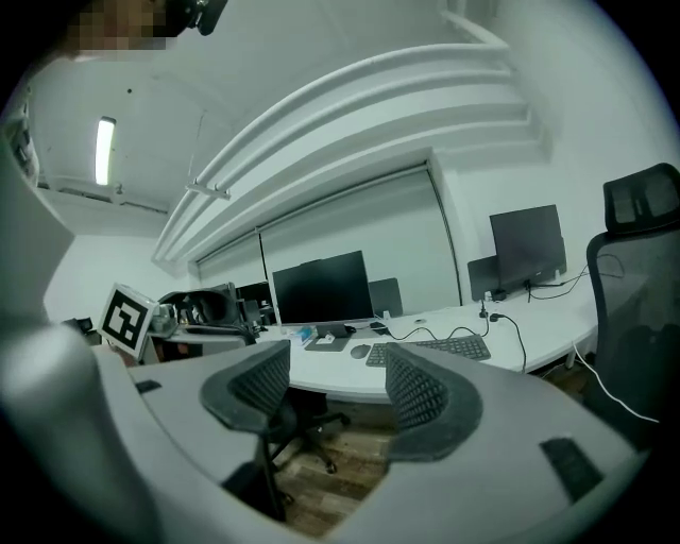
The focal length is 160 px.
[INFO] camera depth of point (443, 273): 105 centimetres.
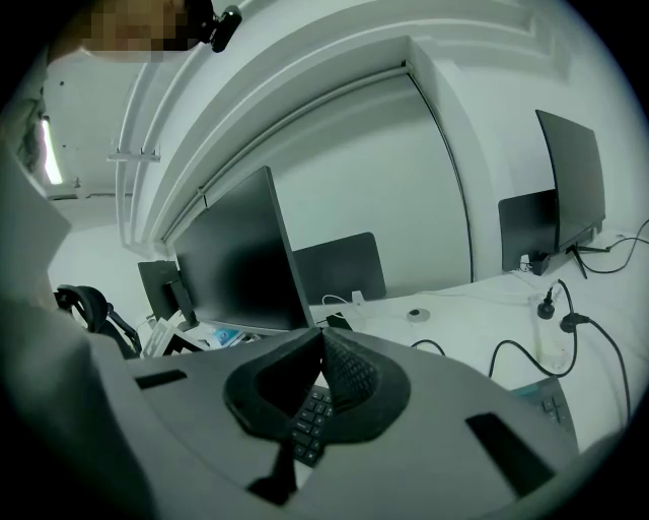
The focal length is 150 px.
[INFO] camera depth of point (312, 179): 76 centimetres.
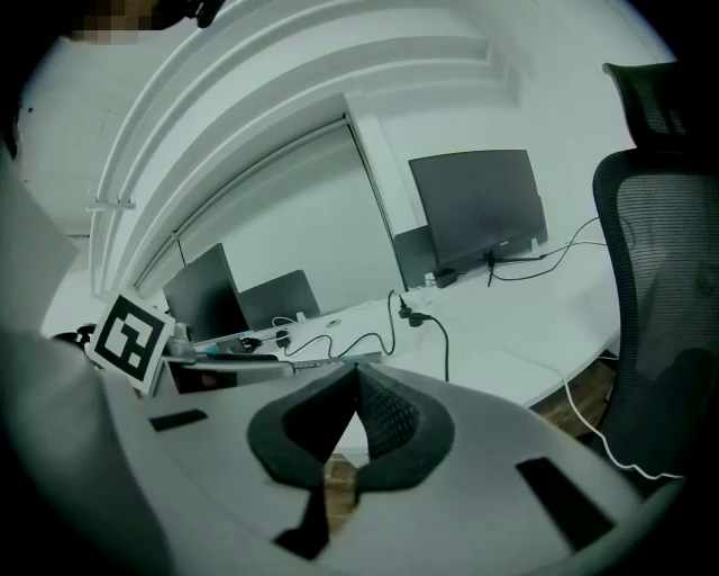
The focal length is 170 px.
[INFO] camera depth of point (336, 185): 88 centimetres.
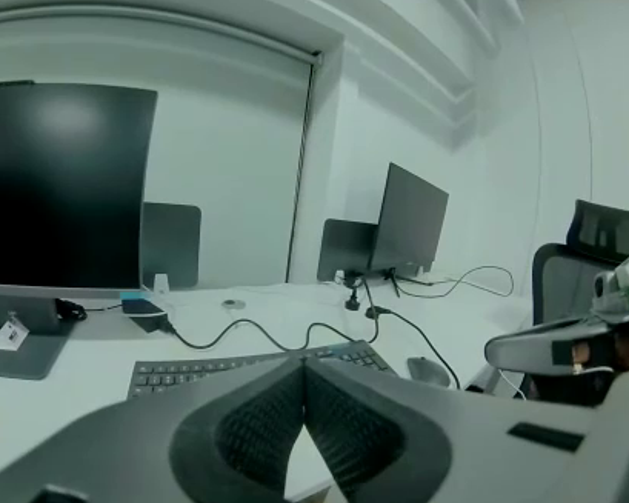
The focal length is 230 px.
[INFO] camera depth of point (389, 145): 103 centimetres.
